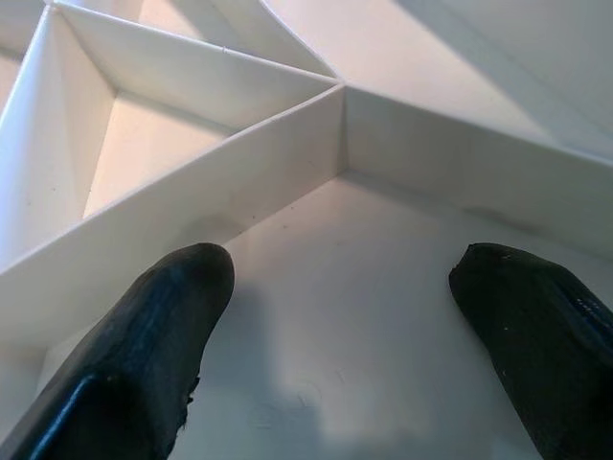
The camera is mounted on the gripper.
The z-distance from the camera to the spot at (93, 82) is 13.8 centimeters.
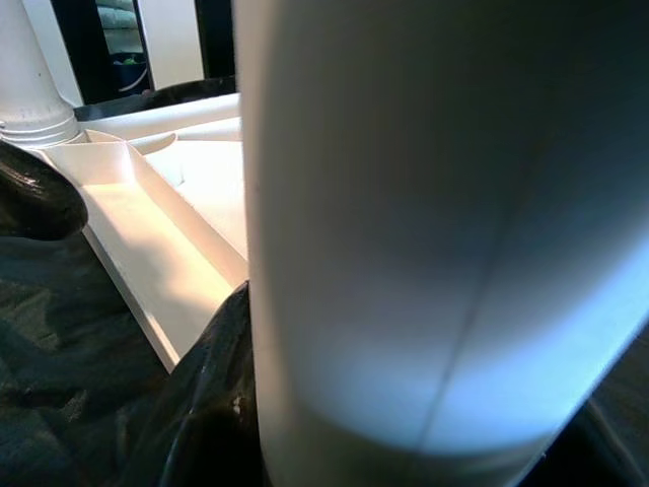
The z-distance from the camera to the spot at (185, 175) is 31.7 centimeters.
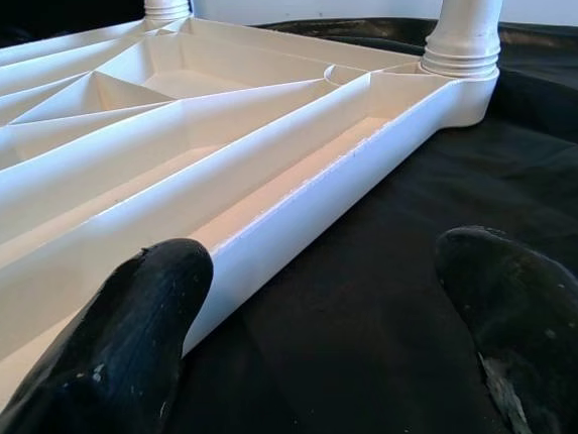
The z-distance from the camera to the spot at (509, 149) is 24.1 centimeters.
